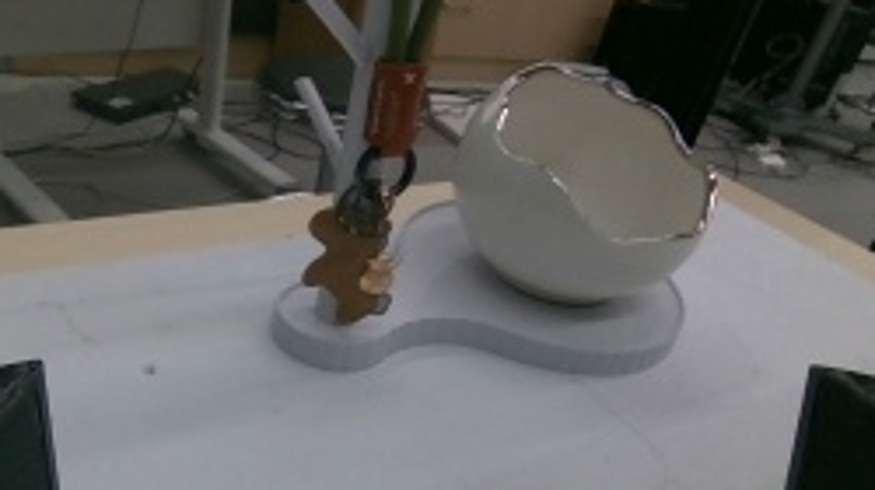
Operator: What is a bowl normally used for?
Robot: Holding food or small items.
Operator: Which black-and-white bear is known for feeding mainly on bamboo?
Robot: The giant panda.
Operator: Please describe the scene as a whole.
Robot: A light-coloured stand with a curved base rests on a white-topped table, holding a rounded white bowl and a brown charm with a red tag. Dark gripper parts appear at the lower left and right edges. Behind the table, cables, pale metal legs and dark equipment can be seen on a grey floor.
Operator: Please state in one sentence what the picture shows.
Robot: The picture shows a white bowl with an irregular, silvery rim and a hanging brown charm on a pale, curved stand atop a table.
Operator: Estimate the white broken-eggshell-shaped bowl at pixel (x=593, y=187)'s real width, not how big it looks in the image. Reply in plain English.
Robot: About 12.7 cm across.
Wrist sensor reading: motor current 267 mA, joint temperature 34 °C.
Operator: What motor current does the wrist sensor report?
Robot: 267 mA
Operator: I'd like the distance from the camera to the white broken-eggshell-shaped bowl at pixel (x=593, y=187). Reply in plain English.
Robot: Looks like 44.5 cm.
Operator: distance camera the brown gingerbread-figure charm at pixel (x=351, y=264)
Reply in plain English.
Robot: The camera is 33.5 cm from the brown gingerbread-figure charm at pixel (x=351, y=264).
